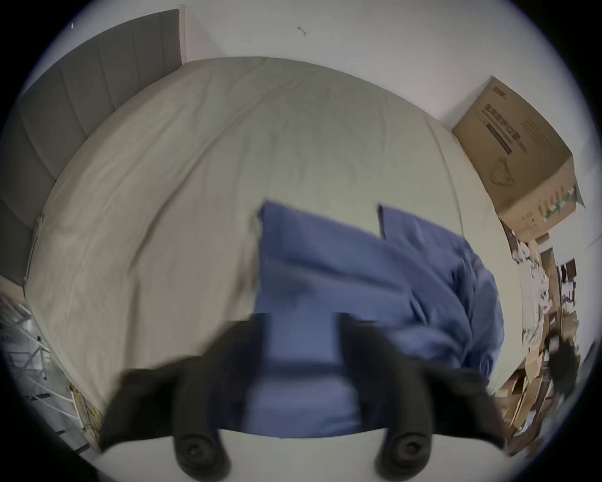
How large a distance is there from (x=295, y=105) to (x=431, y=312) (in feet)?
1.47

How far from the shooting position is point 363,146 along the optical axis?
295 mm

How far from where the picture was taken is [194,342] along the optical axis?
13.6 centimetres

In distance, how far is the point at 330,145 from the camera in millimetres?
272

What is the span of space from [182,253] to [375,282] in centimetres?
21.2

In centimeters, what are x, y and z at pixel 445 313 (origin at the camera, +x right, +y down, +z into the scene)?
(19.6, 9.7, 17.8)

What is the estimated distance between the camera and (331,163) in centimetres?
25.4

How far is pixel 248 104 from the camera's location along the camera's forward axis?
28.9 centimetres

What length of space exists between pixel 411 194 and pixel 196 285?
13.63 inches

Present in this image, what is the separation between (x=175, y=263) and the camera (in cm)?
15.9

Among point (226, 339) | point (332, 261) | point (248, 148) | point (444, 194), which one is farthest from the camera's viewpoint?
point (444, 194)

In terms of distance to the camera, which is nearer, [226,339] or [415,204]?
[226,339]

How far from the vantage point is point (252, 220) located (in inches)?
7.67

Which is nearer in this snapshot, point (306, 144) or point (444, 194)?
point (306, 144)

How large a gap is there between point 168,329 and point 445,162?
0.70 m

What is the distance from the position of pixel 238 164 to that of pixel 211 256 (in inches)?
5.18

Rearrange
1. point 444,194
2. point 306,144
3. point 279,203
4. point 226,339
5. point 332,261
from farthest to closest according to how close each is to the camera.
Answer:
1. point 444,194
2. point 306,144
3. point 279,203
4. point 332,261
5. point 226,339

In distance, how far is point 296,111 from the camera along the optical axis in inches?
11.87

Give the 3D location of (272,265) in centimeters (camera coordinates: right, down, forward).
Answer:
(-2.9, 2.4, 17.7)

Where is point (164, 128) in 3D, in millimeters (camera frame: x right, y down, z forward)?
(-262, -218, 230)

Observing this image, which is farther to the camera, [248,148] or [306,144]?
[306,144]

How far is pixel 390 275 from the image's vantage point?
187mm
